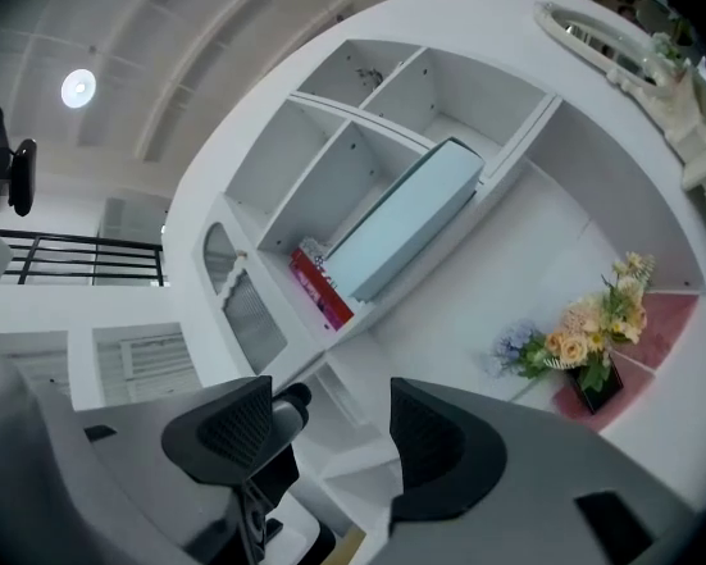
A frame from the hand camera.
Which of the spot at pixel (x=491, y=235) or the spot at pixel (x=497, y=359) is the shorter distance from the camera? the spot at pixel (x=497, y=359)
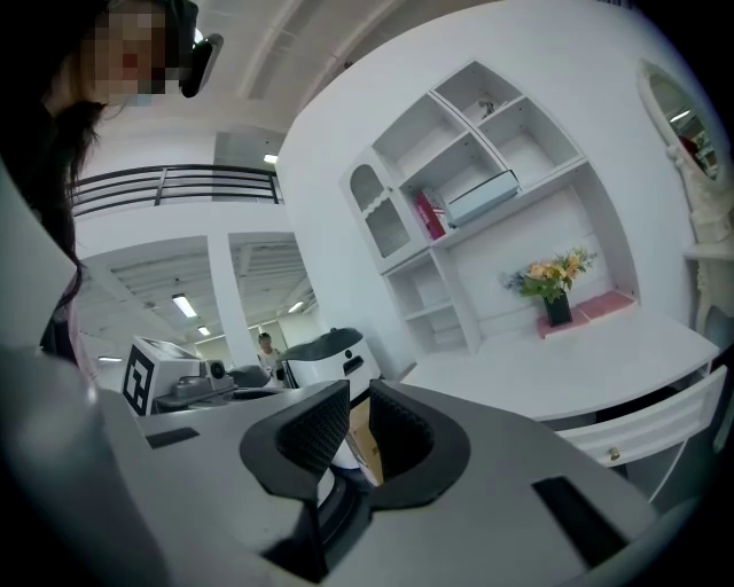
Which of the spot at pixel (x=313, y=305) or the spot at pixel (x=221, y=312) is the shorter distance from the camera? the spot at pixel (x=221, y=312)
